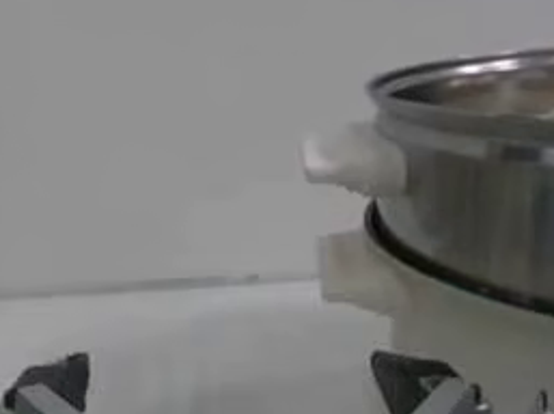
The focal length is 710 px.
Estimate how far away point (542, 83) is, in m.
0.448
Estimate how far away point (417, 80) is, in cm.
41.8
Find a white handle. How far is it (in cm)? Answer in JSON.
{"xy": [350, 158], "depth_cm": 32.5}
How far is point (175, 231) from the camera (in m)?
0.692
